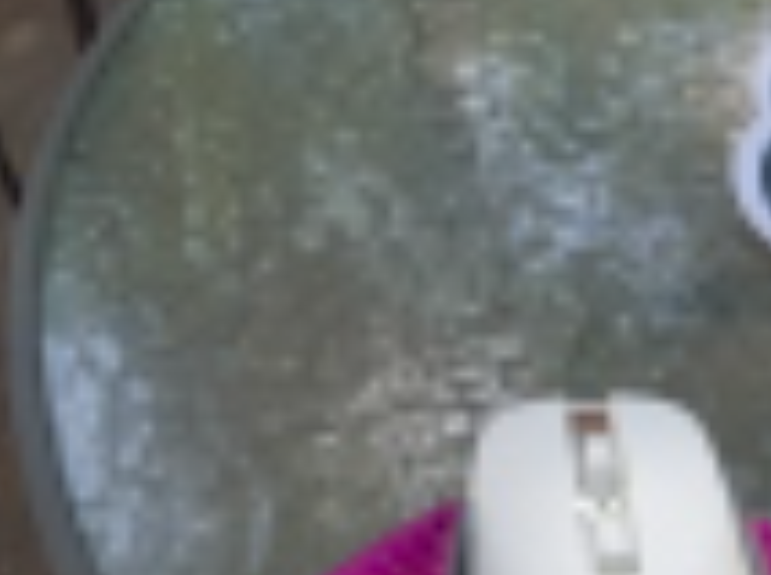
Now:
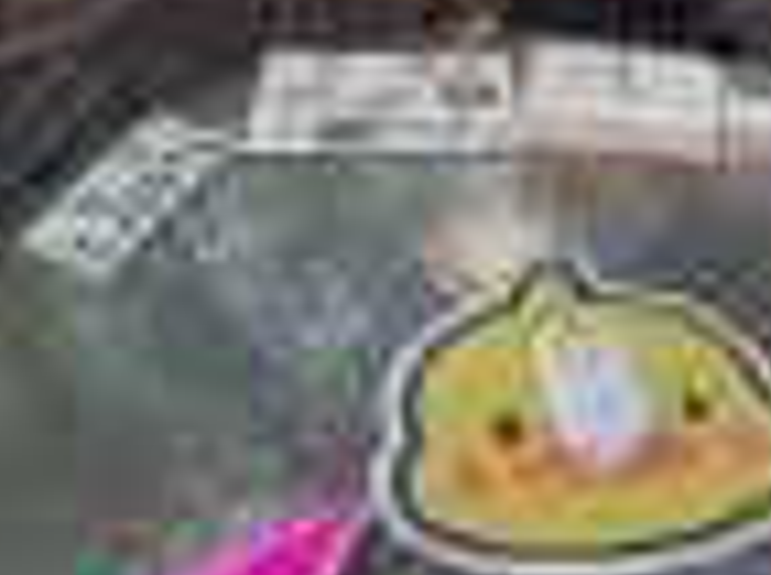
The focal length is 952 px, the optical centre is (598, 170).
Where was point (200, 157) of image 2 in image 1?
out of view
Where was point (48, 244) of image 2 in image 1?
out of view
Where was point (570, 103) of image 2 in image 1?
out of view
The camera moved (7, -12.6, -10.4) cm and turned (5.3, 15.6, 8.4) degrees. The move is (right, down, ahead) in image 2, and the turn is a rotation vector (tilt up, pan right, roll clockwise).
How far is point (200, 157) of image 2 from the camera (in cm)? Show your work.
Match in image 1: out of view, so can't triangulate
Estimated depth ≈ 65.5 cm
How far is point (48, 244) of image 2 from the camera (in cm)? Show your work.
Match in image 1: out of view, so can't triangulate
Estimated depth ≈ 55.8 cm
